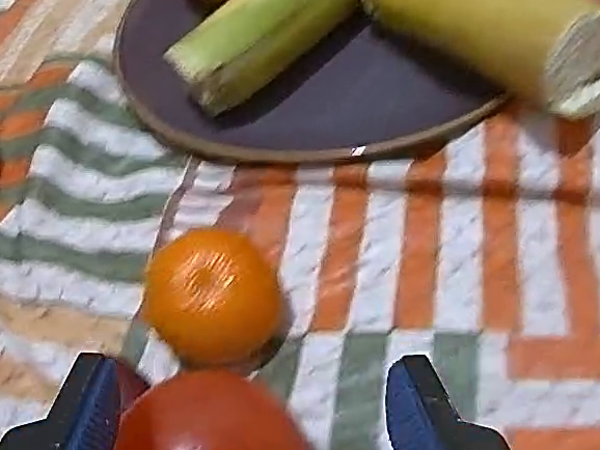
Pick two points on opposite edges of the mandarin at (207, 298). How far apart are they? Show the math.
True size ≈ 3.9 cm
Endpoints: (143, 294), (287, 303)
Size in the image = √((287 - 143)² + (303 - 294)²) = 144 px
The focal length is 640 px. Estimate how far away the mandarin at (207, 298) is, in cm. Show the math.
Depth = focal length · true size / size in the image = 640 · 3.9 / 144 = 17.3 cm
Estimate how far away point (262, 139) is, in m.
0.222
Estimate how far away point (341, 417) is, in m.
0.158
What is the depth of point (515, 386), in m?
0.149
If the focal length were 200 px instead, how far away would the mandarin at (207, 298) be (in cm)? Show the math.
Depth = focal length · true size / size in the image = 200 · 3.9 / 144 = 5.4 cm
